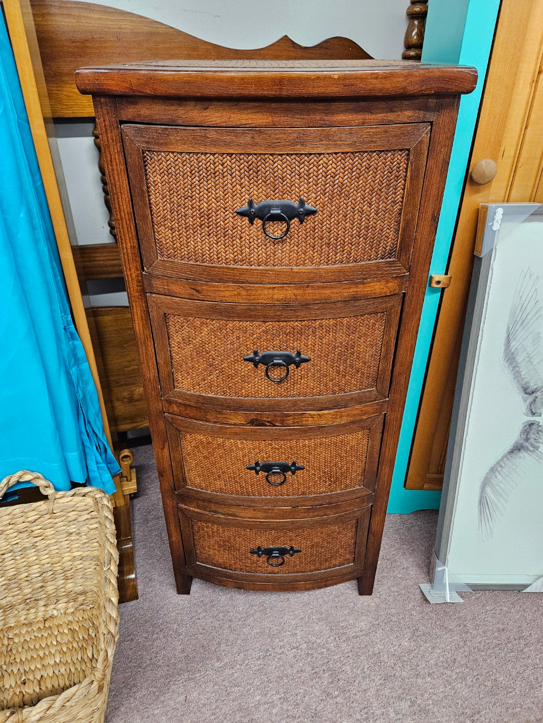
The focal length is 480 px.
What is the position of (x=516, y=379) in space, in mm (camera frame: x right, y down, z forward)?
(545, 40, 1065)

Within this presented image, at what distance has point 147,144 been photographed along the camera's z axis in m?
0.69

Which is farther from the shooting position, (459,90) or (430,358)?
(430,358)

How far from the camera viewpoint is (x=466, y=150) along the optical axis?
0.97 m

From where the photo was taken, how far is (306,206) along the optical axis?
71 centimetres

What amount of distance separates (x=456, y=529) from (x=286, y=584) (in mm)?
441

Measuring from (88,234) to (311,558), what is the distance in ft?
3.46

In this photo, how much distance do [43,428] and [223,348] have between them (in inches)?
19.3

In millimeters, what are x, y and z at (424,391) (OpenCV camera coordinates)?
(395, 78, 1236)

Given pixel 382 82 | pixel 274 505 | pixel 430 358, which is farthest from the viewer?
pixel 430 358

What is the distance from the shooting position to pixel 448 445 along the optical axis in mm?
1184

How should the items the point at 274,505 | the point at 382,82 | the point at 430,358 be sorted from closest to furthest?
1. the point at 382,82
2. the point at 274,505
3. the point at 430,358

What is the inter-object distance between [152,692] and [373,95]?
47.9 inches

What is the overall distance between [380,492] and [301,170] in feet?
2.23

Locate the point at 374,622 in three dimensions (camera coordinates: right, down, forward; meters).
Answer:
(0.25, 0.64, 1.17)

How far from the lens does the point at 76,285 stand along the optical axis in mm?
1021

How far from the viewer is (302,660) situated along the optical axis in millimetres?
1099

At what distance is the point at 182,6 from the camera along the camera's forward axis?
3.76ft

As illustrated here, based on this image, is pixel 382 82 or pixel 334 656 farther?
pixel 334 656

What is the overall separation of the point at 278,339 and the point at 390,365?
0.22 meters

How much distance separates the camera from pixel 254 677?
107cm

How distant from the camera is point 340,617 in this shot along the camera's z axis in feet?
3.89

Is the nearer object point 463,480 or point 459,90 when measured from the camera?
point 459,90
